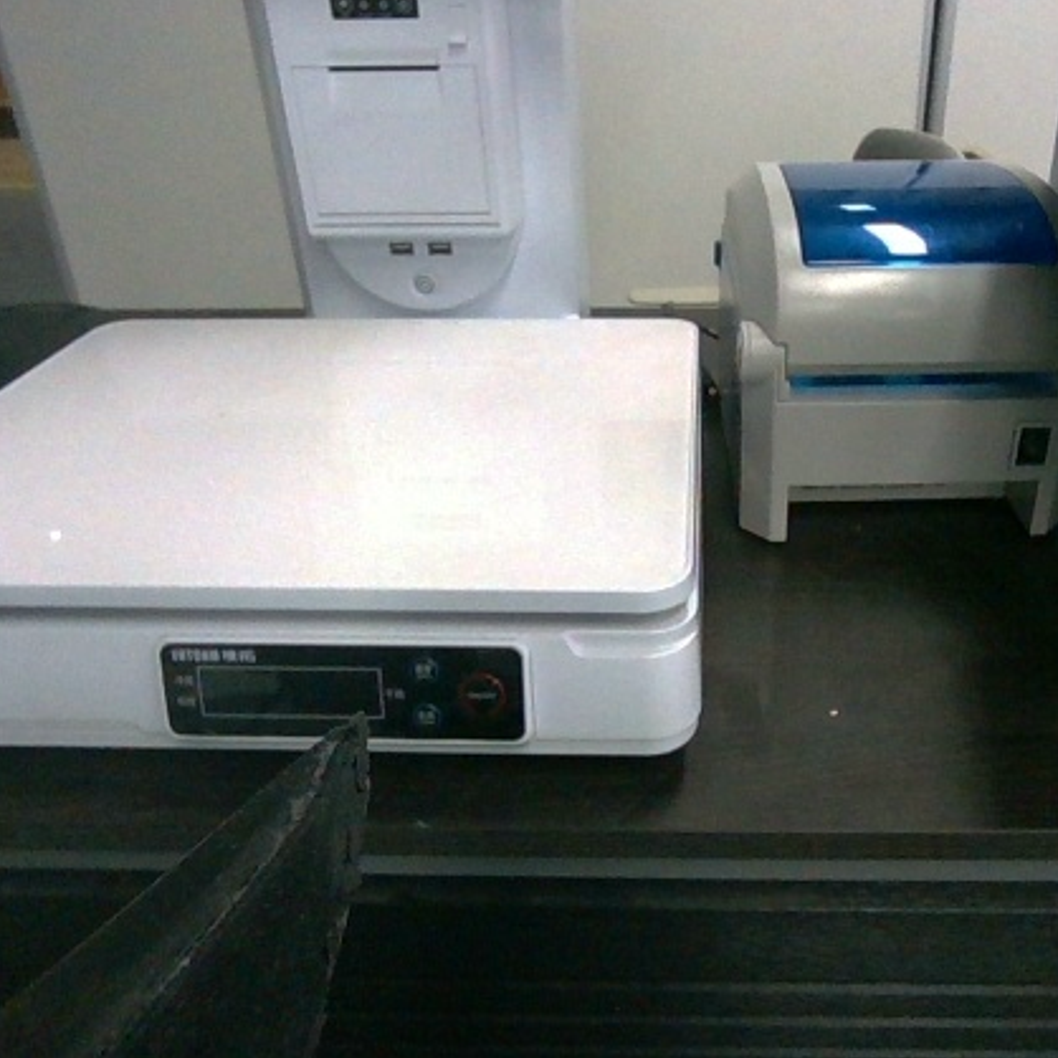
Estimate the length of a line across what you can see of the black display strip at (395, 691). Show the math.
True size ≈ 13.0 cm
Edge pixels: (162, 688), (524, 694)
Size in pixels = √((524 - 162)² + (694 - 688)²) = 362 px
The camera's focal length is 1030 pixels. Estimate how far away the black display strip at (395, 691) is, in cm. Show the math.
Distance = focal length × true size / size in pixels = 1030 × 13.0 / 362 = 37.0 cm
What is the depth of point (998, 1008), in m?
0.408
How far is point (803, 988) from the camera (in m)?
0.405
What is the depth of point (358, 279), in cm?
65.0
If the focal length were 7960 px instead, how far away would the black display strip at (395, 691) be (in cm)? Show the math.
Distance = focal length × true size / size in pixels = 7960 × 13.0 / 362 = 285.9 cm
